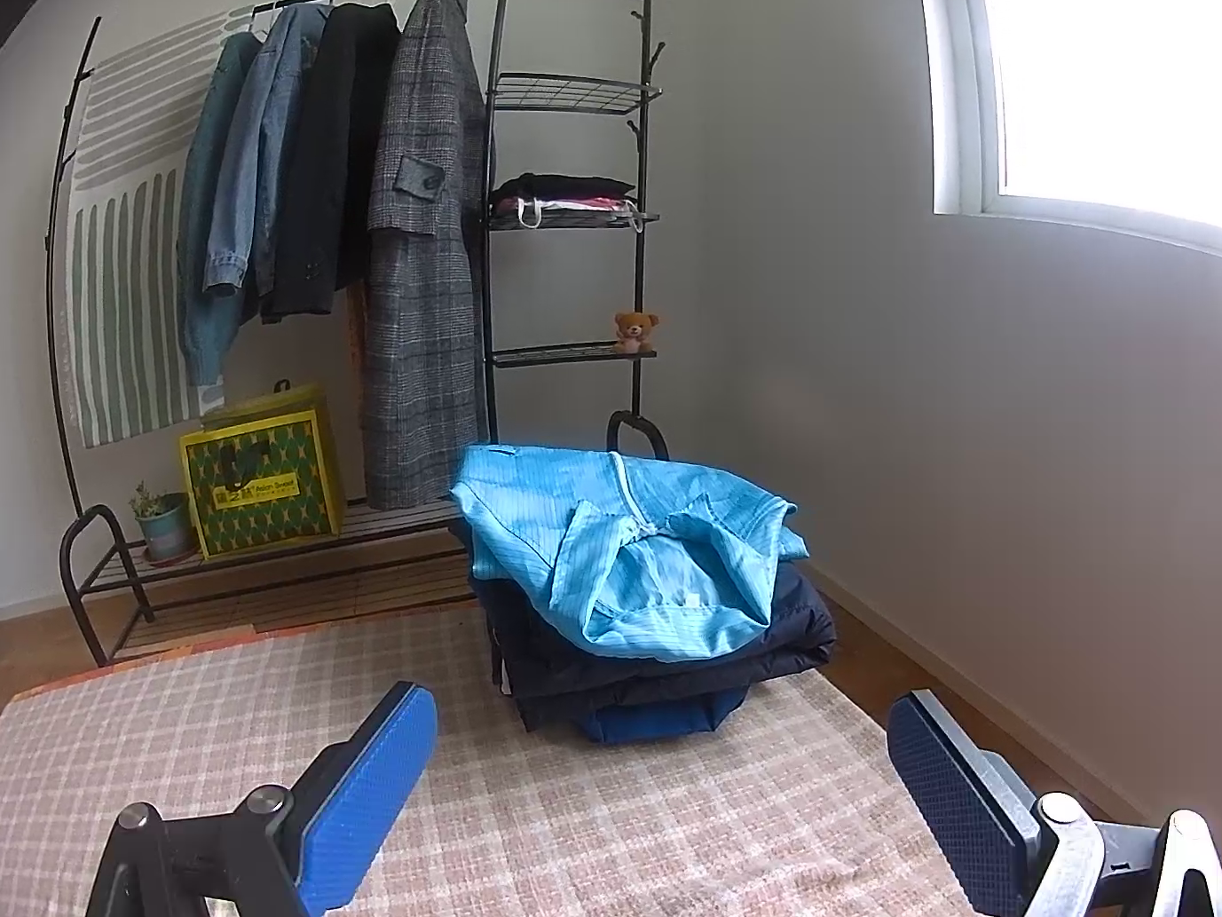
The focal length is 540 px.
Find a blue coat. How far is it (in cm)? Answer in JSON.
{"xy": [641, 557], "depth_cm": 46.8}
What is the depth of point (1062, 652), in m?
0.746
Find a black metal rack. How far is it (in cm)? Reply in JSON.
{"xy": [631, 100], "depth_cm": 98.7}
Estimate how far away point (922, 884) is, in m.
0.321
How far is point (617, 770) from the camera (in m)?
0.443
